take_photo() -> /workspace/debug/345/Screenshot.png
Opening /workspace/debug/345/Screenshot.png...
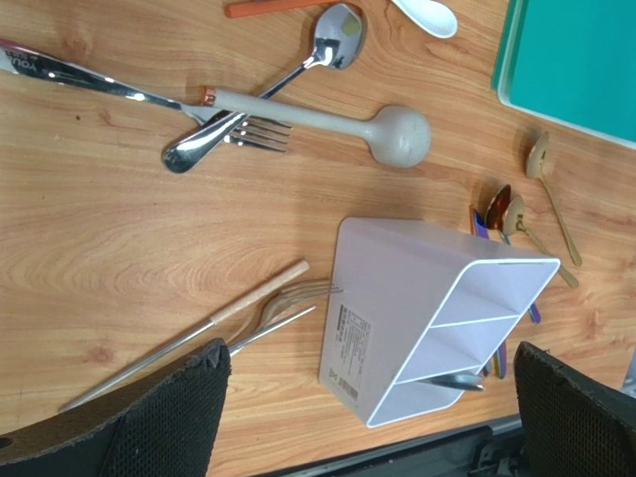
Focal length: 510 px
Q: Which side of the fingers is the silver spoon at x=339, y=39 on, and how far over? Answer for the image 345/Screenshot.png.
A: 0.024 m left
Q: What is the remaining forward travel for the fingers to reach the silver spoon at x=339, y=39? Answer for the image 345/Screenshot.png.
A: 0.264 m
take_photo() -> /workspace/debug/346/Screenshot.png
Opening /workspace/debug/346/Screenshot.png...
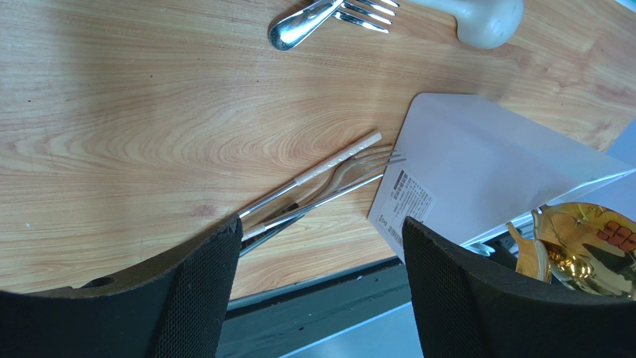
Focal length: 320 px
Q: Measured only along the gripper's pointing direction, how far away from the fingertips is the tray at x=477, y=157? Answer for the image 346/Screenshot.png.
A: 0.076 m
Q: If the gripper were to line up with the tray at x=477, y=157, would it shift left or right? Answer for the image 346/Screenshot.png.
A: right
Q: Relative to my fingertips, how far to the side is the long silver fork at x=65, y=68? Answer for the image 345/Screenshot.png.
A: 0.156 m left
